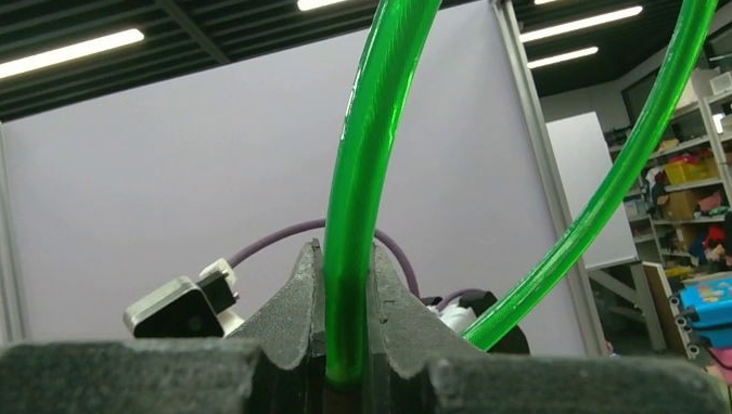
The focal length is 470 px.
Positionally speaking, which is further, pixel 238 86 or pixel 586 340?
pixel 238 86

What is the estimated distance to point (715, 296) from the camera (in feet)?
7.76

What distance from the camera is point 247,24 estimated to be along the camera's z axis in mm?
2831

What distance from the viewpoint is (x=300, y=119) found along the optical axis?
85.9cm

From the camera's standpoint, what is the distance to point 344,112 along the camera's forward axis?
0.85 metres

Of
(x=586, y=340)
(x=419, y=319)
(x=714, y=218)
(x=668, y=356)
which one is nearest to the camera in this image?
(x=419, y=319)

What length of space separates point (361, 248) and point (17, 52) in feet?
10.59

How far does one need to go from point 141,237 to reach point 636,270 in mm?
3807

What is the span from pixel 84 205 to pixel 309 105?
1.545 feet

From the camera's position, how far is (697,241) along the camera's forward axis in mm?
4690

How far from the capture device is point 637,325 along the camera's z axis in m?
4.05

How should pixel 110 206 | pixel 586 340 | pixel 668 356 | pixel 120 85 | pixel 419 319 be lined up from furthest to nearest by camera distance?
pixel 668 356 > pixel 120 85 > pixel 110 206 > pixel 586 340 > pixel 419 319

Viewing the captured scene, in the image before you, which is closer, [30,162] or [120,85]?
[30,162]

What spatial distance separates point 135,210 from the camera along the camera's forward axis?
86.8 cm

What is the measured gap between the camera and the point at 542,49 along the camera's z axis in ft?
14.73

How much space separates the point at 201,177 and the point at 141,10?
81.85 inches

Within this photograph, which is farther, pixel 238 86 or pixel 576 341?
pixel 238 86

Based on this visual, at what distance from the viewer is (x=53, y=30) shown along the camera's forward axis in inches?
96.47

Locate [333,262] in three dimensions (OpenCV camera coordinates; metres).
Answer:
(-0.008, 0.013, 0.109)

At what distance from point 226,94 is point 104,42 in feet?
7.22

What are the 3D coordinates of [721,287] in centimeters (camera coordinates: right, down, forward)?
(181.8, 41.3, 243.5)

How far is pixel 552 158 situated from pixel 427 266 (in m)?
0.28

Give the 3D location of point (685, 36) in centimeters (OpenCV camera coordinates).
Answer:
(10.7, -5.7, 15.7)
